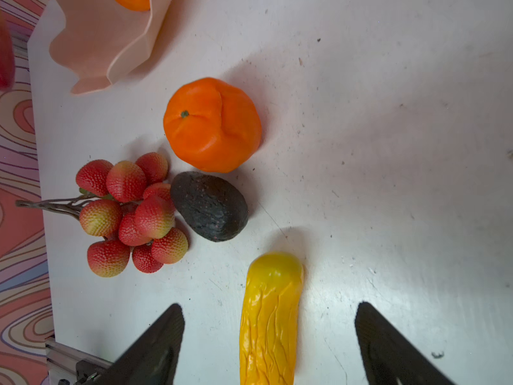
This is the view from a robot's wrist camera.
1. If the gripper was sweeping rightward in the camera view to line up with the dark avocado and stopped now, which describes its error, stopped short or overshot? Return JSON.
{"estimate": "overshot"}
2. Relative to the dark avocado, does the gripper go away from or toward it when sliding slightly right in the camera's view? Return JSON.
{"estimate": "away from"}
3. Suppose you stand behind the camera facing the same way. Which shoulder, right or left, is the fruit bowl seen at (104, 43) farther from? Return JSON.
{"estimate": "right"}
4. If the fruit bowl seen at (104, 43) were nudged away from the picture's centre line, which way would it travel, right or left? Return JSON.
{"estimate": "left"}
